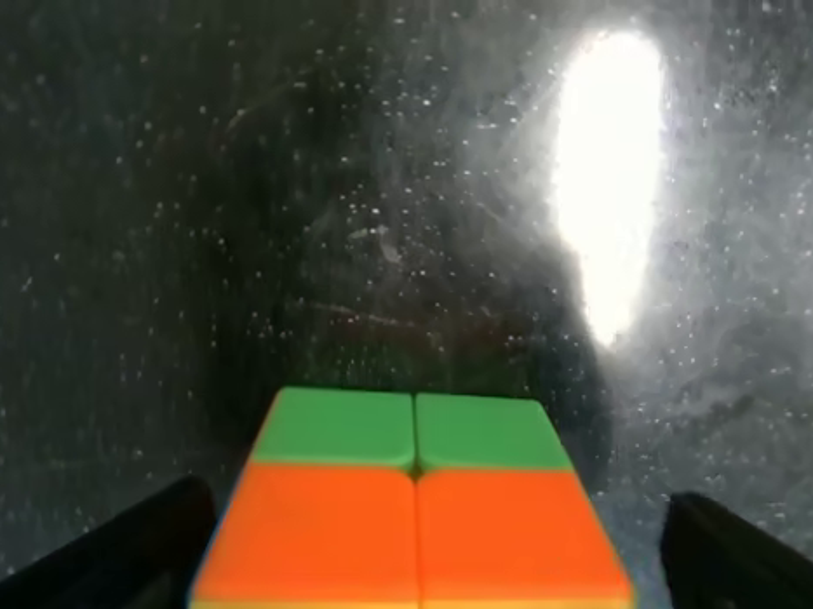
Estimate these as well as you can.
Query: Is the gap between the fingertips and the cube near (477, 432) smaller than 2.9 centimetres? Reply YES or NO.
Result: YES
